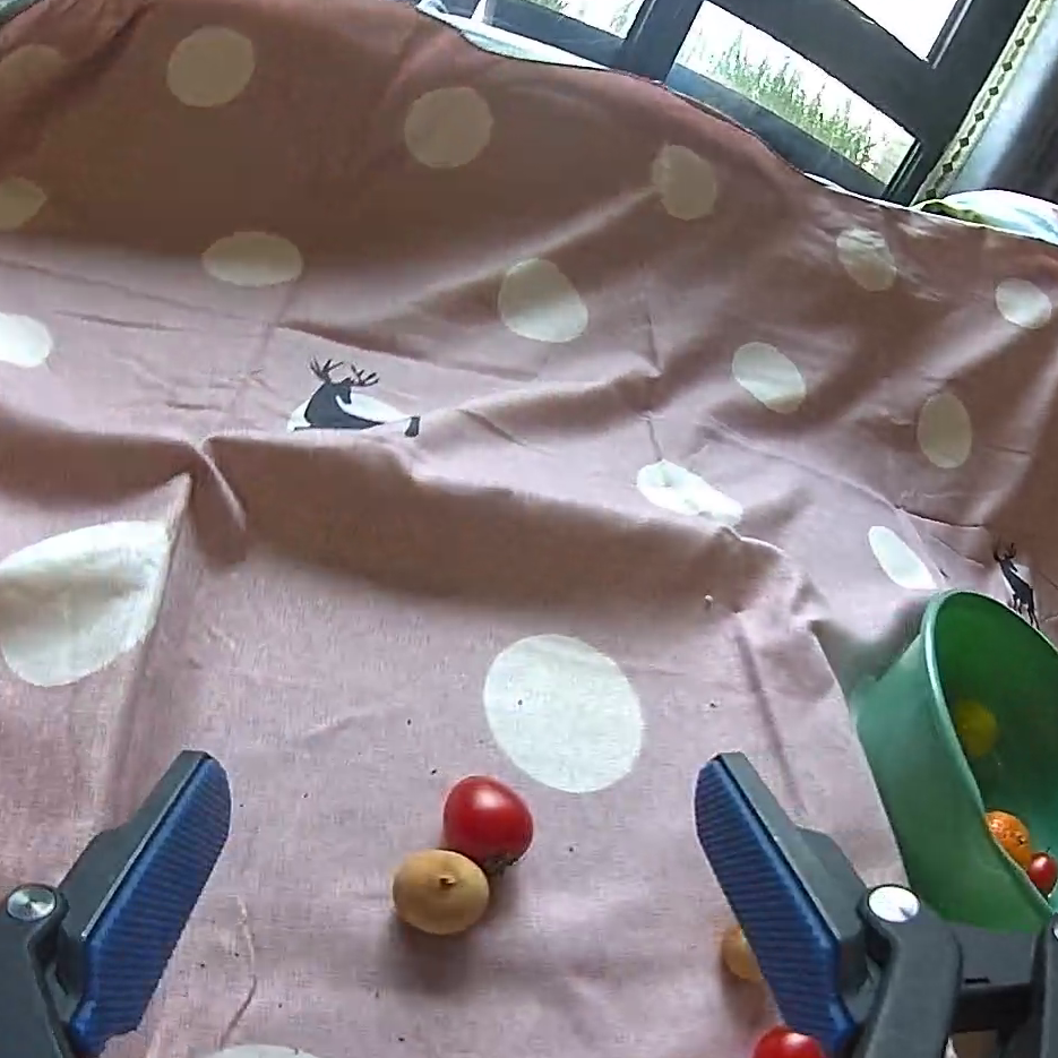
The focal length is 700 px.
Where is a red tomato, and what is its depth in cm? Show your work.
Location: (483, 816)
Edge pixels: (445, 799), (528, 846)
Apparent size = √((528 − 445)² + (846 − 799)²) = 95 px
Real size ≈ 2.9 cm
Distance from the camera = focal length × real size ÷ apparent size = 700 × 2.9 ÷ 95 = 21.4 cm
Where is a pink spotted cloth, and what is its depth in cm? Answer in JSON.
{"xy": [352, 402], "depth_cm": 34.9}
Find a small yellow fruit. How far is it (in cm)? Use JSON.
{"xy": [440, 887], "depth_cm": 18.0}
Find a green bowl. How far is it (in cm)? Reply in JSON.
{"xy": [974, 647], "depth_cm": 31.1}
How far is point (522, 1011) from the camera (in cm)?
18.1
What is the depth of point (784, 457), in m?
0.473
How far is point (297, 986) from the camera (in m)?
0.167
